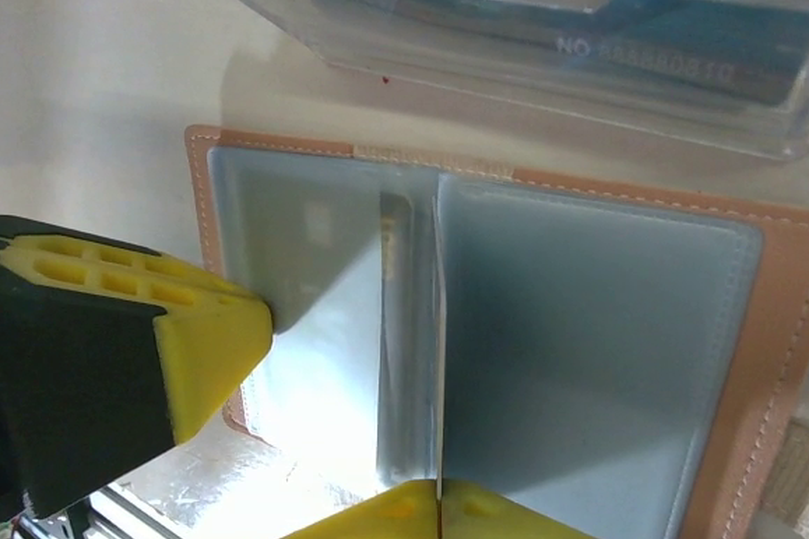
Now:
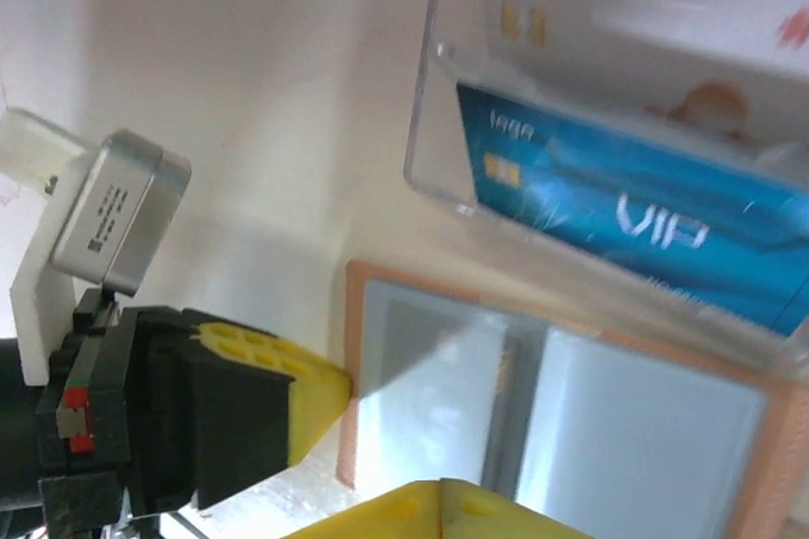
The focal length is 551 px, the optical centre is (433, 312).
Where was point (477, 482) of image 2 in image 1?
[379, 405]
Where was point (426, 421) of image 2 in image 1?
[310, 331]
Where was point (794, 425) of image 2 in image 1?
[803, 276]
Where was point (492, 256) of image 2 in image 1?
[365, 87]
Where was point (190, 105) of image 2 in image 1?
out of view
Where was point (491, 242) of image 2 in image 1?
[360, 66]
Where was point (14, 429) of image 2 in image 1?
out of view
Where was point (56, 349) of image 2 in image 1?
out of view
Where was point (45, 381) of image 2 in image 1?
out of view
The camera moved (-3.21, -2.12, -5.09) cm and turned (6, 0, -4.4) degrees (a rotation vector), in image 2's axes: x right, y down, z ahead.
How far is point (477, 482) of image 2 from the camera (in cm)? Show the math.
Match in image 1: (379, 405)
Lens distortion: small
Without the rotation = (379, 405) rotated by (-6, 0, 4.4) degrees = (368, 461)
Disparity in x = 368 - 477 = -109 px
Pixels from centre = 368 - 433 = -65 px
Depth = (focal length * move right - pixels from centre * move ahead) / disparity = (551 * (-3.21) - (-65) * (-5.09)) / (-109) = (-1768.71 - 330.85) / (-109) = -2099.56 / (-109) = 19.3 cm
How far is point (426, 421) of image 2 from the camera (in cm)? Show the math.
Match in image 1: (310, 331)
Lens distortion: small
Without the rotation = (310, 331) rotated by (-6, 0, 4.4) degrees = (306, 380)
Disparity in x = 306 - 426 = -120 px
Pixels from centre = 306 - 433 = -127 px
Depth = (focal length * move right - pixels from centre * move ahead) / disparity = (551 * (-3.21) - (-127) * (-5.09)) / (-120) = (-1768.71 - 646.43) / (-120) = -2415.14 / (-120) = 20.1 cm
